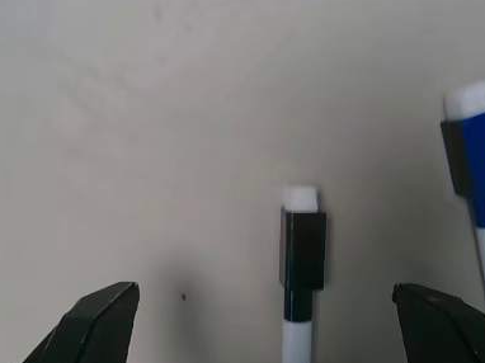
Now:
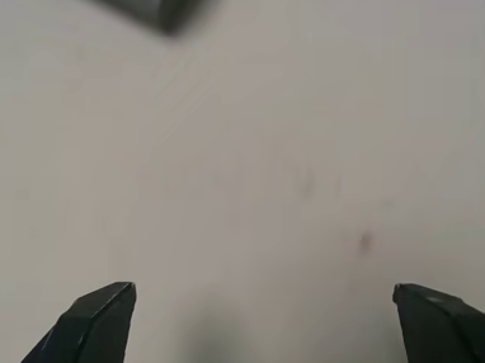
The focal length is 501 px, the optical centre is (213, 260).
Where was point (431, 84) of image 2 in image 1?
out of view
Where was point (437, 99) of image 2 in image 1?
out of view
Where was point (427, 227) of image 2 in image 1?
out of view
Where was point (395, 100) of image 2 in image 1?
out of view
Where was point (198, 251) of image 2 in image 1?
out of view
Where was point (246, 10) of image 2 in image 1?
out of view
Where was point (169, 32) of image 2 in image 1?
out of view
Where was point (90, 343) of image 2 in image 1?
on the gripper
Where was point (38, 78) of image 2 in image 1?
out of view
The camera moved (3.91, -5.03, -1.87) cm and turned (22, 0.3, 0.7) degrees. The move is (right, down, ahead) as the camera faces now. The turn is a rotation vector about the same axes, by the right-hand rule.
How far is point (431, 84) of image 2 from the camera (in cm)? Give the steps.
Match in image 1: out of view, so can't triangulate
Depth ≈ 19.5 cm
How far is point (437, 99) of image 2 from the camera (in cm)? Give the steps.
Match in image 1: out of view, so can't triangulate
Depth ≈ 19.4 cm
